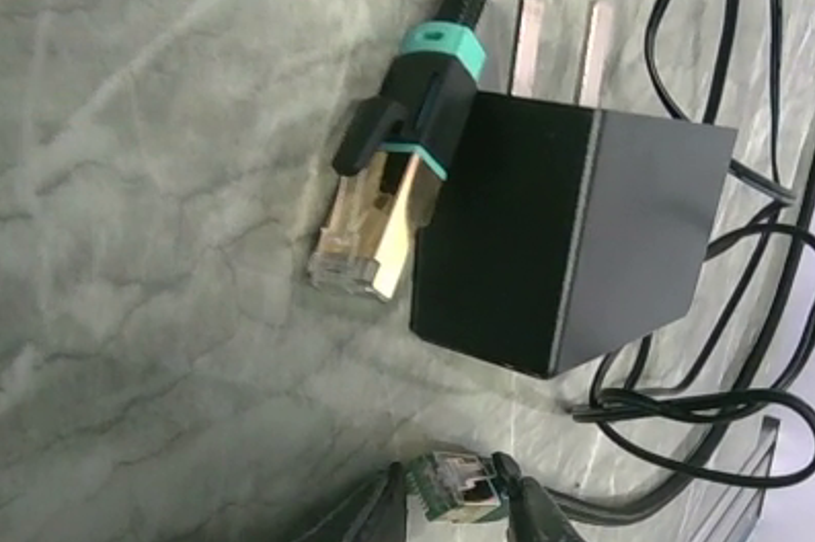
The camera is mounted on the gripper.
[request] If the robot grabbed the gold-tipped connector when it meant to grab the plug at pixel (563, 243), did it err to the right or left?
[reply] left
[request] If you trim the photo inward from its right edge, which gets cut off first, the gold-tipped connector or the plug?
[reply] the plug
